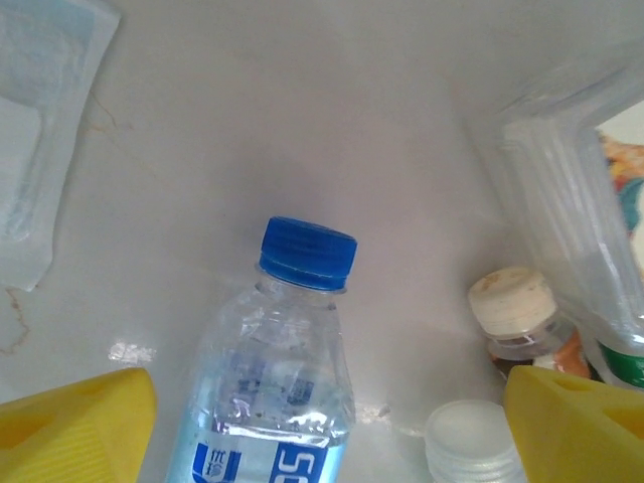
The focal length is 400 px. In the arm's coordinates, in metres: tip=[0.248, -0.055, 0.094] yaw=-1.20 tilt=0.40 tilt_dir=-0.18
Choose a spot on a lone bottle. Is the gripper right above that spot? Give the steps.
Lone bottle: at (277, 393)
Going straight down, the gripper lands at: (300, 325)
Error right in the picture: about -0.010 m
Error up in the picture: about -0.017 m
Picture right, in the arm's axes = (cos(yaw), sin(yaw)) = (cos(-1.20), sin(-1.20)) = (0.362, -0.932)
Picture up, in the arm's axes = (-sin(yaw), cos(yaw)) = (0.932, 0.362)
Move = error right * picture right + error up * picture up = -0.010 * (0.362, -0.932) + (-0.017) * (0.932, 0.362) = (-0.019, 0.003) m
Target = tip + move = (0.248, -0.055) + (-0.019, 0.003) = (0.229, -0.052) m
Length of the move = sqrt((-0.019)^2 + 0.003^2) = 0.019 m
Lined up (within 0.02 m)? 0.019 < 0.02, so yes
